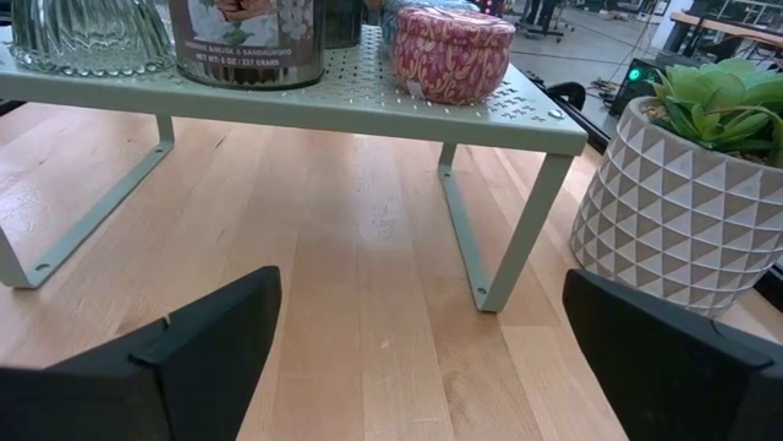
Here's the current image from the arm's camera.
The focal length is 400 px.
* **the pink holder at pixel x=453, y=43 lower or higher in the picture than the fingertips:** higher
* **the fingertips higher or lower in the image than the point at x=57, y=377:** higher
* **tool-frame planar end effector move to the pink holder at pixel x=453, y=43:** 1.8 cm to the right; 6.9 cm up
